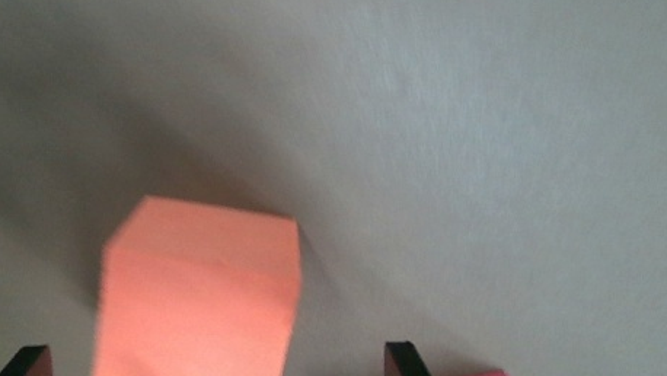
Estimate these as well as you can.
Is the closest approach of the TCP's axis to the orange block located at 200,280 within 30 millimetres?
Yes.

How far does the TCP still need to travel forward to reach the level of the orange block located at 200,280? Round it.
1 centimetre.

